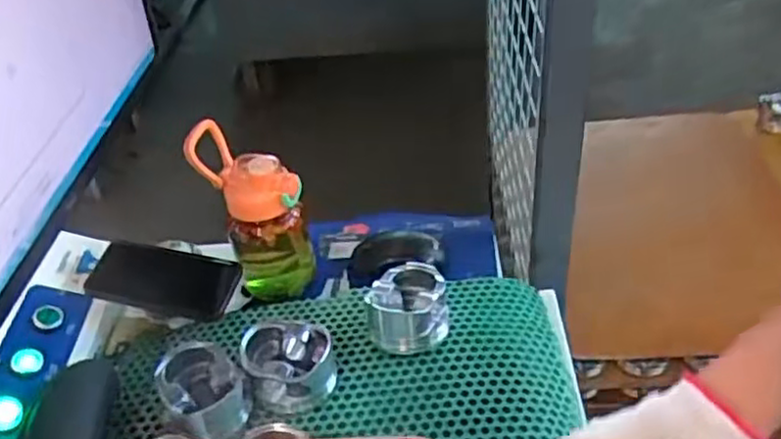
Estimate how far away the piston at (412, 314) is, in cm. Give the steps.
Opposite edges: (406, 263), (406, 355)
Actual size parallel to the image plane: about 9.5 cm
Size in pixels = 355 - 263 = 92 px
Focal length: about 720 px
Distance = focal length * actual size / size in pixels = 720 * 9.5 / 92 = 74.3 cm
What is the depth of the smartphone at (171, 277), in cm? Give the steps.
Opposite edges: (94, 269), (233, 296)
Actual size parallel to the image plane: about 15.8 cm
Size in pixels = sqrt((233 - 94)^2 + (296 - 269)^2) = 142 px
Distance = focal length * actual size / size in pixels = 720 * 15.8 / 142 = 80.1 cm
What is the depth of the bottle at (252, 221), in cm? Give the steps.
Opposite edges: (210, 118), (292, 299)
Actual size parallel to the image plane: about 22.2 cm
Size in pixels = sqrt((292 - 210)^2 + (299 - 118)^2) = 199 px
Distance = focal length * actual size / size in pixels = 720 * 22.2 / 199 = 80.3 cm
